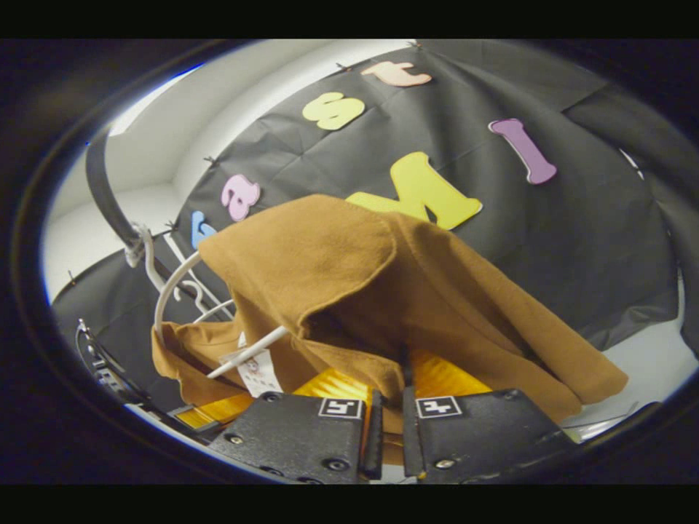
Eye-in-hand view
How far is the surface at (491, 202) from me, looking through this camera?
1. 1.254 m 2. 0.638 m

2

If you measured straight from the surface at (400, 131) to the surface at (538, 227) with a ruler, what would you get?
1. 1.100 m 2. 0.312 m 3. 0.586 m 4. 0.166 m

3

Along the viewing direction, how far away is the surface at (508, 407)?
1. 0.055 m 2. 0.030 m

1

Is the surface at (400, 131) set back farther from the camera than the surface at (538, 227)?
1. No 2. Yes

2

